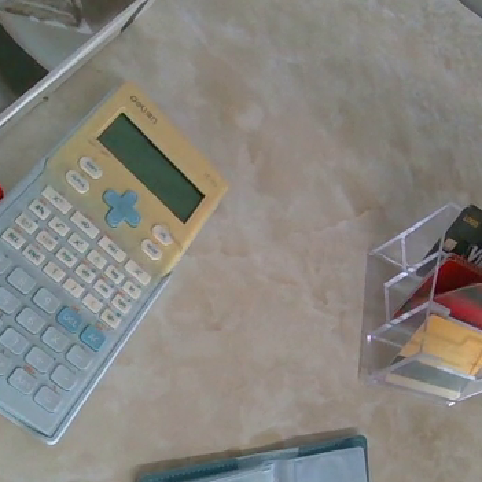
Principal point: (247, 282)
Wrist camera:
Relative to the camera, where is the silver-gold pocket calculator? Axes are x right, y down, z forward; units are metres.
(-0.081, -0.001, 0.232)
